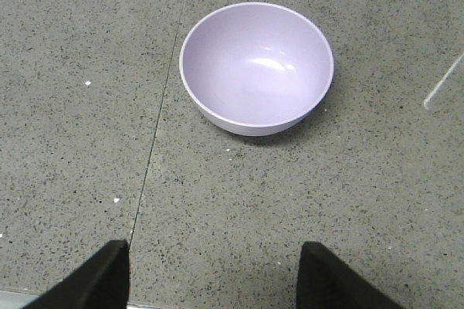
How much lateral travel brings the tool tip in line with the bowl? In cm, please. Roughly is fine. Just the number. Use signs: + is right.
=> 4
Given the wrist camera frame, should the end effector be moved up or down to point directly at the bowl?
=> up
